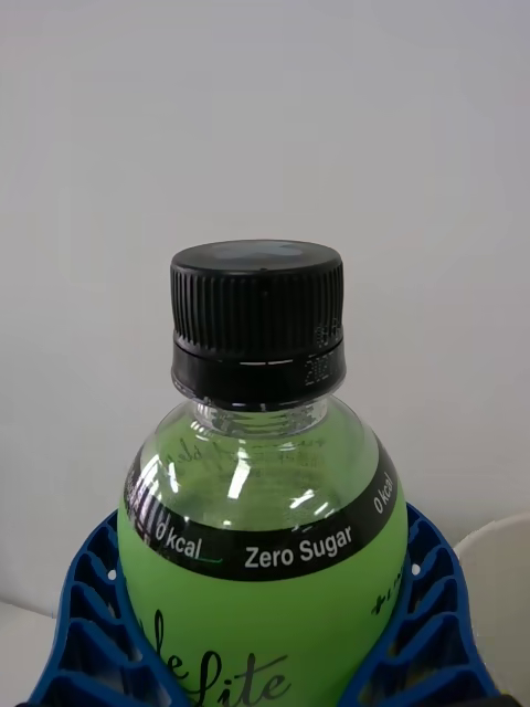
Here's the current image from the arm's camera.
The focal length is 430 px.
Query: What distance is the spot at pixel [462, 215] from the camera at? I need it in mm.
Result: 303 mm
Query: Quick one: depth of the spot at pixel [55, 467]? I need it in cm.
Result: 54.5 cm
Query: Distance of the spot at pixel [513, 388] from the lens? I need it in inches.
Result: 12.2 in
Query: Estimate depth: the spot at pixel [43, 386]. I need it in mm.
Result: 517 mm
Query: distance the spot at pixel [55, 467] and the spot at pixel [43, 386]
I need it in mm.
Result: 109 mm
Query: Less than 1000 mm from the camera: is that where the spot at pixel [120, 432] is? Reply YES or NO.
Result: YES
